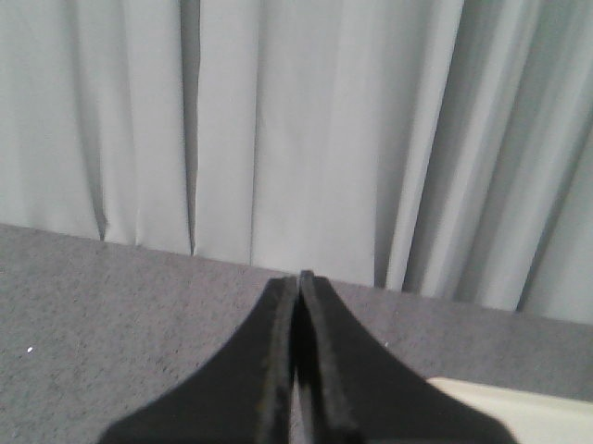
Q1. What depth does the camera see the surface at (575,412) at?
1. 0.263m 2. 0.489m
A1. 2

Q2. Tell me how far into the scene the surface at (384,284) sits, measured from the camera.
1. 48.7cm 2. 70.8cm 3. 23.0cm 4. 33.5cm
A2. 2

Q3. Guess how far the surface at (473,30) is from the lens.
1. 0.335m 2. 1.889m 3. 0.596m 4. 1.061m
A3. 3

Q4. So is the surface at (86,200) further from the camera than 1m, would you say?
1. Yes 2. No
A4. 2

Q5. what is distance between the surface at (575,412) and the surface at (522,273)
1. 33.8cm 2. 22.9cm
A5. 2

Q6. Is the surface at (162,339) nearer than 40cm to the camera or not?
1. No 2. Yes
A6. 1

